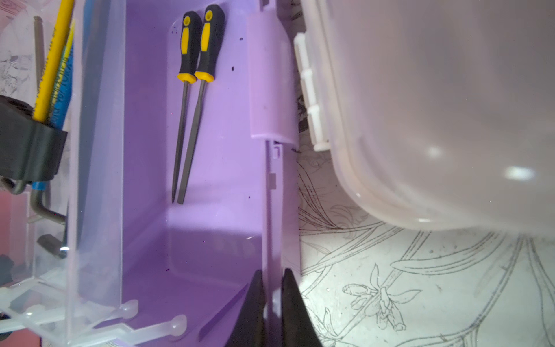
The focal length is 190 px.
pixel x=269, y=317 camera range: 7.7 cm
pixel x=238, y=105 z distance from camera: 16.6 cm
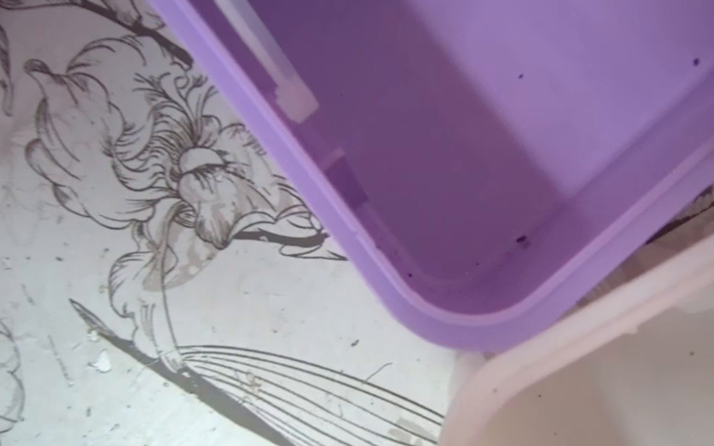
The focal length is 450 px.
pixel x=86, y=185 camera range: 18.1 cm
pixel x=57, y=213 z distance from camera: 18.0 cm
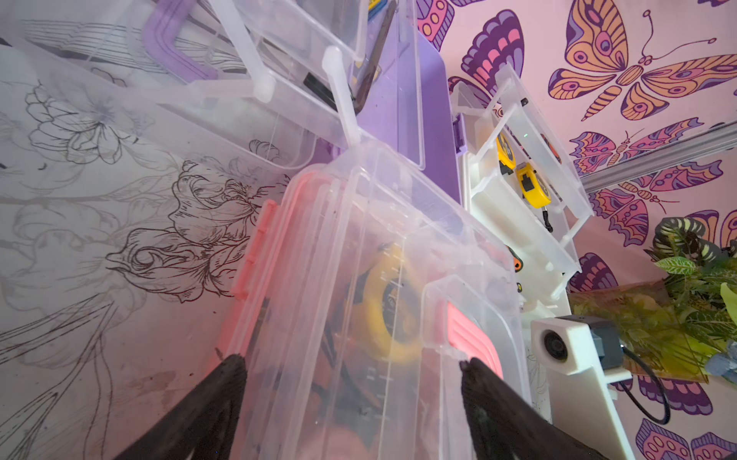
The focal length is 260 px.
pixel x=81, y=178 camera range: 14.7 cm
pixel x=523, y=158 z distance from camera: 39.4 cm
